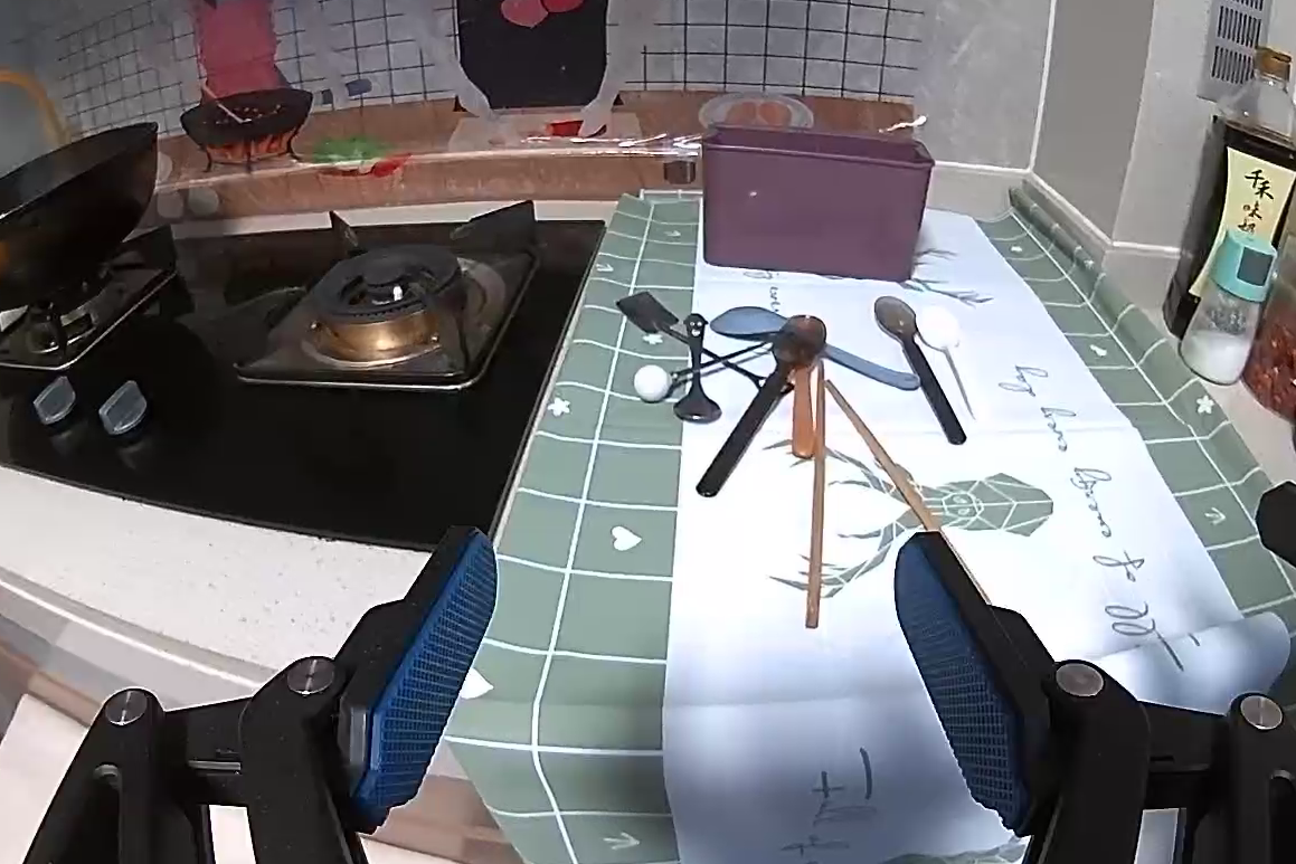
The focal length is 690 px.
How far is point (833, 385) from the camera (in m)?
0.433
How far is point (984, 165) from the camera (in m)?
0.691
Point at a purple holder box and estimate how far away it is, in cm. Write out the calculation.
Location: (811, 201)
Edges: (704, 190), (923, 211)
Size in the image = sqrt((923 - 704)**2 + (211 - 190)**2) = 220 px
Actual size ~ 17.9 cm
Depth = focal length * actual size / size in the image = 690 * 17.9 / 220 = 56.1 cm
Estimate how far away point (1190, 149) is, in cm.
47.1
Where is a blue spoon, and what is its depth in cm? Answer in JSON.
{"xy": [748, 322], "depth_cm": 47.9}
